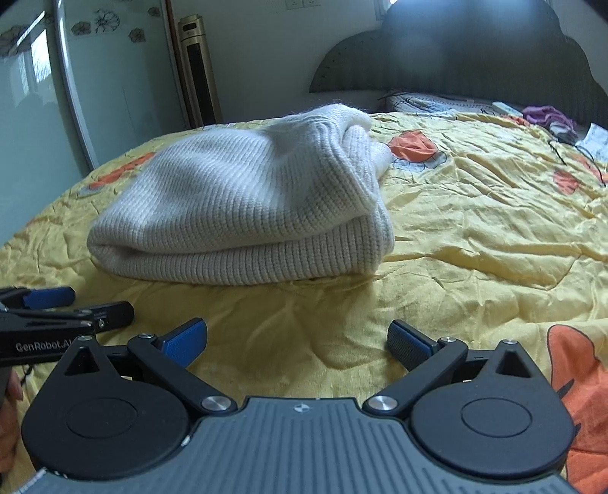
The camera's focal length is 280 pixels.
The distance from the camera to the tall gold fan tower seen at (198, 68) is 44.3 inches.
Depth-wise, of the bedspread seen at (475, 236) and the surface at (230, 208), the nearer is the surface at (230, 208).
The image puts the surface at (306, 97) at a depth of 54.5 inches.
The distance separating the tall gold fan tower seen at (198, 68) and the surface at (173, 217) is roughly 53.5 inches.
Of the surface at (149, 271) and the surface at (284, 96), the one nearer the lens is the surface at (149, 271).
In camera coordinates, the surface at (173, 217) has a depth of 7.6 inches.
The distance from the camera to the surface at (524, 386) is 2.0 inches.
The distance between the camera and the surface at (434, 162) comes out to 13.6 inches.
